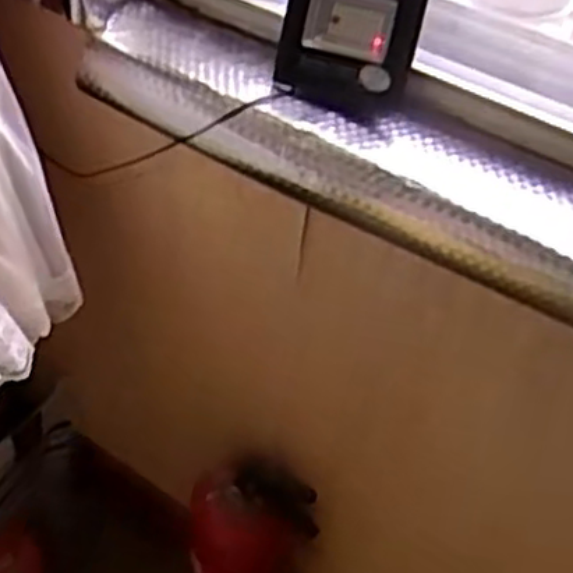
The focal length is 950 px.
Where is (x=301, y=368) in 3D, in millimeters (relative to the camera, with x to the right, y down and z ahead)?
(17, 93, 1082)

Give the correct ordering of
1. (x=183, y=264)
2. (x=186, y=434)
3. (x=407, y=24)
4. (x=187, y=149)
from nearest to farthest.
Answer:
1. (x=407, y=24)
2. (x=187, y=149)
3. (x=183, y=264)
4. (x=186, y=434)

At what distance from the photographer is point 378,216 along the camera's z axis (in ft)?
2.763

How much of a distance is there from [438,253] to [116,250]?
0.413 metres

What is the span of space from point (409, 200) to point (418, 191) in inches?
0.45

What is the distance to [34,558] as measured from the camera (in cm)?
139.8

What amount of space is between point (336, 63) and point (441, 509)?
21.50 inches

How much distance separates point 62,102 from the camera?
3.245 ft

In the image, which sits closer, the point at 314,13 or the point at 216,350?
the point at 314,13

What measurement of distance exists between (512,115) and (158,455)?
2.310 ft

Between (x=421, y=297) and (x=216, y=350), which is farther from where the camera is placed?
(x=216, y=350)

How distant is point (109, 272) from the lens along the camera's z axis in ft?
3.644

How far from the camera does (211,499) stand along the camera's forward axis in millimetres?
1122

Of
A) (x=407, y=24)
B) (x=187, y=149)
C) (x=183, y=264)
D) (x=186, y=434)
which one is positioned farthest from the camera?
(x=186, y=434)

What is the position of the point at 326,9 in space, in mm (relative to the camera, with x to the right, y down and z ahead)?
(36, -253, 869)

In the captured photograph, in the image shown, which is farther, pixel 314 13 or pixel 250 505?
pixel 250 505

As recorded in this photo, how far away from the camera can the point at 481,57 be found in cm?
90.9

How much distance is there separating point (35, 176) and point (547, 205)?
0.470 m

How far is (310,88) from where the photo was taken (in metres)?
0.894

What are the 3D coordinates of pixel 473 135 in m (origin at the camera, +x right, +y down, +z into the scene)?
(0.166, -0.134, 0.863)

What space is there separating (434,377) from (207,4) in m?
0.443

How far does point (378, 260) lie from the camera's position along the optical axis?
2.904 ft

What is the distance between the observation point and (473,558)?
1.151 m
